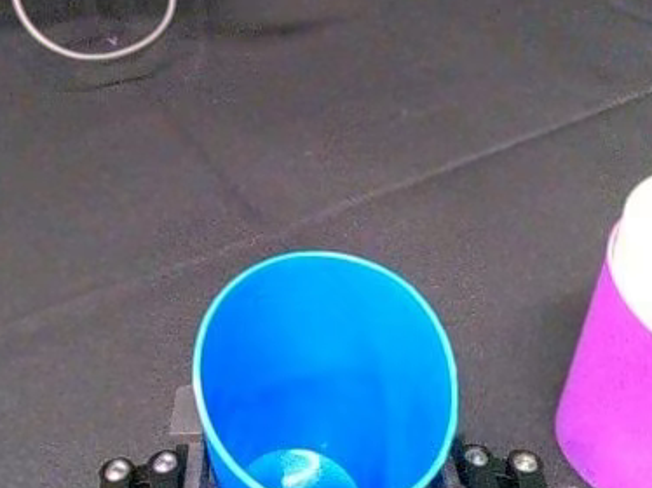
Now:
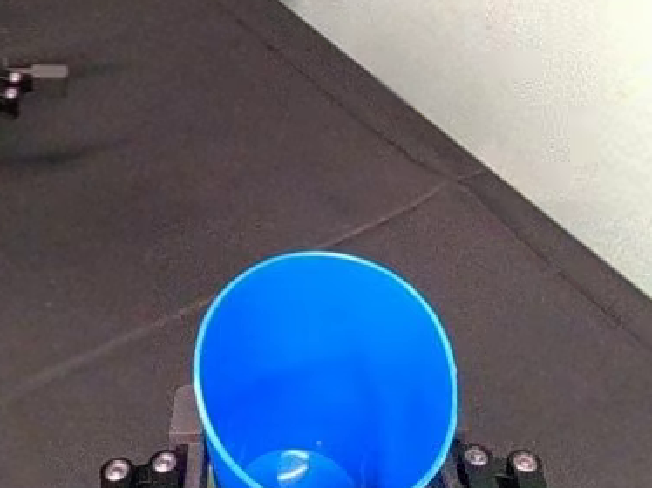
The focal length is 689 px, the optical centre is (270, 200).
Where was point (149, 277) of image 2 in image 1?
[407, 133]
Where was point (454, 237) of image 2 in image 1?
out of view
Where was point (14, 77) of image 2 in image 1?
out of view
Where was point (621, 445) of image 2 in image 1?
out of view
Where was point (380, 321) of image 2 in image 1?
moved
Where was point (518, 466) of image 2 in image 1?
on the gripper
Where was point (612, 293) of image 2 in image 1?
out of view
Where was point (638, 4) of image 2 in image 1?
out of view
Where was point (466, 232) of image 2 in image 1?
out of view
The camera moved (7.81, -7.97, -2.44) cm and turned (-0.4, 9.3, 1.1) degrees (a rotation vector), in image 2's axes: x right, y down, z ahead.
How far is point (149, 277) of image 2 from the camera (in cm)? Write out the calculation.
Match in image 1: (407, 133)
Lens distortion: small
Corrected for the turn = (407, 133) rotated by (0.4, -9.3, -1.1) degrees = (292, 128)
Disparity in y = 128 - 277 = -149 px
Pixels from centre = 128 - 200 = -72 px
Depth = (focal length · move down - pixels from centre · move ahead) / disparity = (689 · (-7.97) - (-72) · (-2.44)) / (-149) = (-5491.33 - 175.68) / (-149) = -5667.01 / (-149) = 38.0 cm
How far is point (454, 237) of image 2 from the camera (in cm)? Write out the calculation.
Match in image 1: out of view, so can't triangulate
Depth by eye ≈ 42.5 cm
